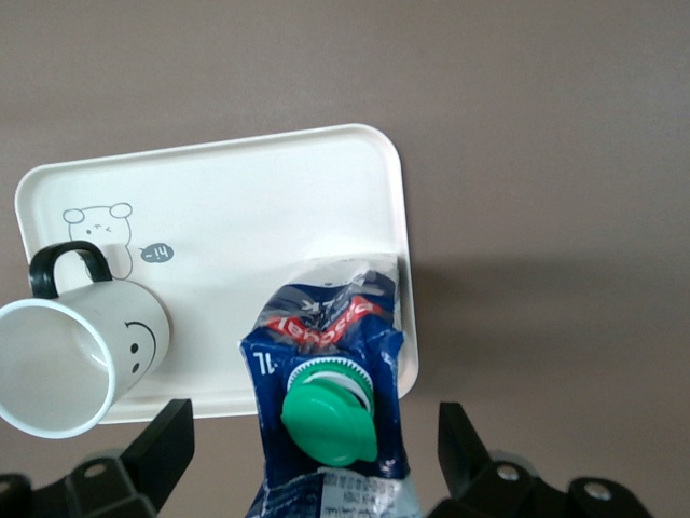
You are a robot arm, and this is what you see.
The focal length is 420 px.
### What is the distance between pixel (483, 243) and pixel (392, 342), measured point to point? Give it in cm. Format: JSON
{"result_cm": 19.9}

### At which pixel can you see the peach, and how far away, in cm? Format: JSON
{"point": null, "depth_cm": null}

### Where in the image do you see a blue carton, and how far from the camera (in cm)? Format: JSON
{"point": [334, 346], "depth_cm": 15.3}

